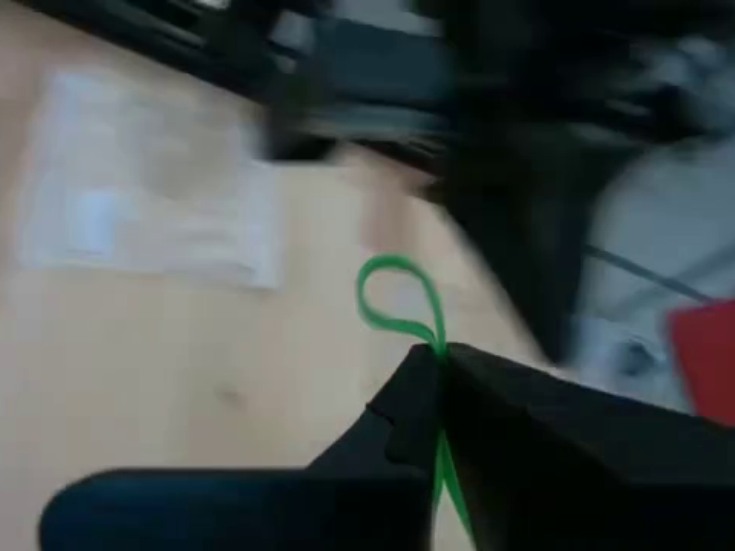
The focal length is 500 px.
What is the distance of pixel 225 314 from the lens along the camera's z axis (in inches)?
13.07

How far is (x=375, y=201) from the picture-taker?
458 millimetres

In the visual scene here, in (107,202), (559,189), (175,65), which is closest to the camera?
(559,189)

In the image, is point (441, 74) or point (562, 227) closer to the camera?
point (441, 74)

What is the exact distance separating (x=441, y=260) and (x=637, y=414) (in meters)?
0.409

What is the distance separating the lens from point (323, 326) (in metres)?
0.364

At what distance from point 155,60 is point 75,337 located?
24.4 centimetres

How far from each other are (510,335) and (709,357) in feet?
3.332

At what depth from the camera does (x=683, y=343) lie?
1226mm

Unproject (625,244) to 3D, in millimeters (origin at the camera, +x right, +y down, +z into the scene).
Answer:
(1182, -143, 2216)

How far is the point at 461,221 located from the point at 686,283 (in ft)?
4.654

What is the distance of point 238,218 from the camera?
374mm

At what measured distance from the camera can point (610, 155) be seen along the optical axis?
16.0cm

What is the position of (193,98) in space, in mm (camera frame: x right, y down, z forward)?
(-141, -143, 408)

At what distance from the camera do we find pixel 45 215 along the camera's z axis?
306mm

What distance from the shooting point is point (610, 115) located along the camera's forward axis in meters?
0.170

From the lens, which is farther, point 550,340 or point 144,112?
point 144,112

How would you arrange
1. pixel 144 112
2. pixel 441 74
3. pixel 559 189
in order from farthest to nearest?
pixel 144 112, pixel 559 189, pixel 441 74

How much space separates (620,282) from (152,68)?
2.064 m

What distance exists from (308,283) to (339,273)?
0.099 ft

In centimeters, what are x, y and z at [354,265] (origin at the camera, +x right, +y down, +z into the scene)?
(-1.0, -0.8, 40.9)

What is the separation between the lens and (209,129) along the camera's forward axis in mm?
400

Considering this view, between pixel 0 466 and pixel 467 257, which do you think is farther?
pixel 467 257
